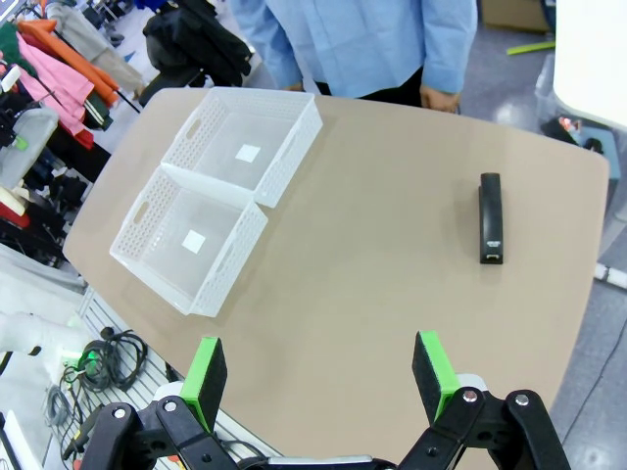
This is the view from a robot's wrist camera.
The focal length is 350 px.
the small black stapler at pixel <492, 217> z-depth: 0.42 m
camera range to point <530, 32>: 1.62 m
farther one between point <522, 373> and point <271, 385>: Point <271, 385>
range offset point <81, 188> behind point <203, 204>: 2.05 m
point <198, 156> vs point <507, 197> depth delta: 0.29 m
